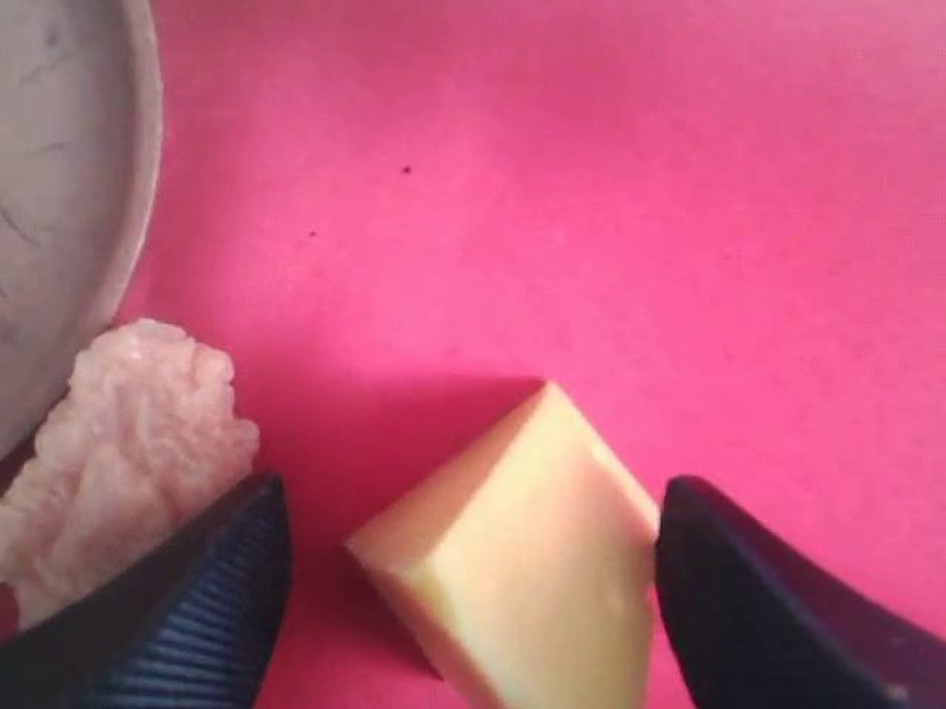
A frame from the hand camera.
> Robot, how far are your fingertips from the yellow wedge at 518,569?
Looks like 20 mm.
